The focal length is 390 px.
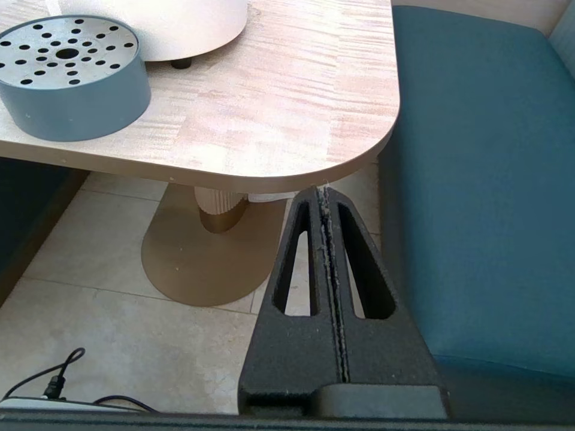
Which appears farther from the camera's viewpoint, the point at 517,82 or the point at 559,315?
the point at 517,82

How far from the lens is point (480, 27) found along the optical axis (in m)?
1.104

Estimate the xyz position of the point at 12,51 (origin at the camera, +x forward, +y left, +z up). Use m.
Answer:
(0.307, 0.224, 0.134)

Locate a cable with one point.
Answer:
[58,383]

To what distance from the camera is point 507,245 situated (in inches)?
24.06

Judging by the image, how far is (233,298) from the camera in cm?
97.5

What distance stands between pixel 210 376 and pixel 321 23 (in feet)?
2.423

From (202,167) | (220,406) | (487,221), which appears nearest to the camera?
(202,167)

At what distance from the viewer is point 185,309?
0.942 meters

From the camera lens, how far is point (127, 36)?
32.8 cm

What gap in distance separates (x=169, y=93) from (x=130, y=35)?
5.8cm

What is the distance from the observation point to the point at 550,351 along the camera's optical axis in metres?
0.519

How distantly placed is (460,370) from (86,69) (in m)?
0.582

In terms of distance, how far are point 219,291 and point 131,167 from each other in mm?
718

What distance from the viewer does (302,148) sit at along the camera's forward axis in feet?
1.049

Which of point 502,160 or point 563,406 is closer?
point 563,406

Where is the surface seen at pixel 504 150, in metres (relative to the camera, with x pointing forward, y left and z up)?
(0.759, -0.430, 0.129)

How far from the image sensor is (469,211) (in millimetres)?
655
